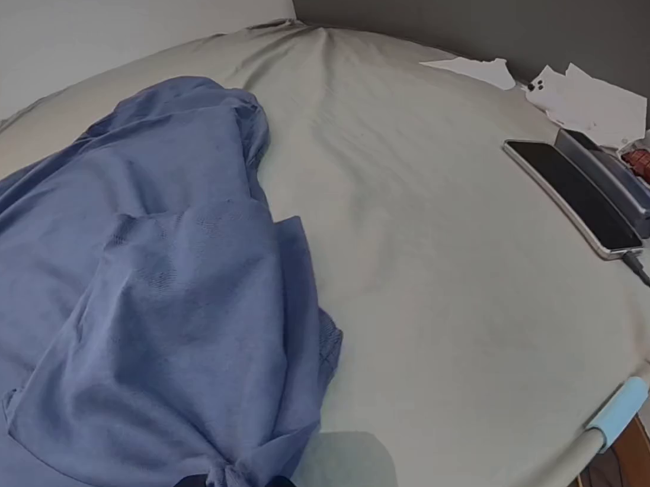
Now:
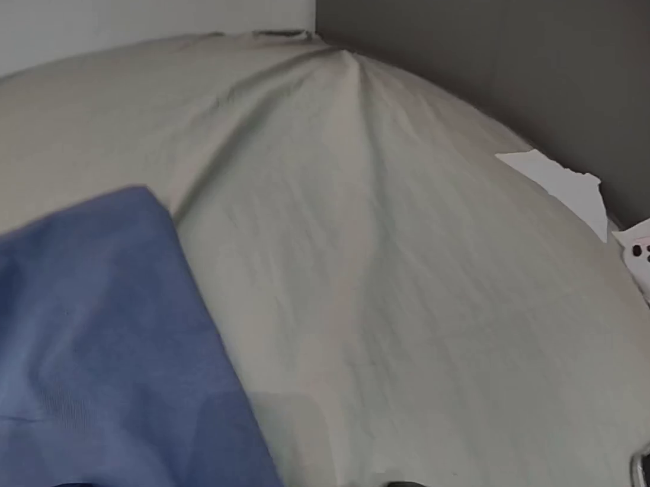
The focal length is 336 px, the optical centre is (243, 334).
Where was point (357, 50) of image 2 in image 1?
[330, 25]
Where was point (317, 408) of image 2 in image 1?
[301, 127]
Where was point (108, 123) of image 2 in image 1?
hidden
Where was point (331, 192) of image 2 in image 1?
[303, 87]
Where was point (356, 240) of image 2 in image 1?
[315, 96]
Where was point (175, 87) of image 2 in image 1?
[206, 68]
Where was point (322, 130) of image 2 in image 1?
[299, 69]
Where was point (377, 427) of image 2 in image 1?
[326, 127]
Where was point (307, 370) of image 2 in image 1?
[296, 122]
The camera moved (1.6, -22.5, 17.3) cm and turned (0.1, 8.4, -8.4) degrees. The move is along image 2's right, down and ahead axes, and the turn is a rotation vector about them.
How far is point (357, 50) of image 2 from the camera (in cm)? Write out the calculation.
In image 1: (330, 25)
Lens distortion: too large to triangulate
Depth by eye ≈ 64.2 cm
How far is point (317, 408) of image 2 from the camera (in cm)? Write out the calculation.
In image 1: (301, 127)
Lens distortion: too large to triangulate
Depth by eye ≈ 12.4 cm
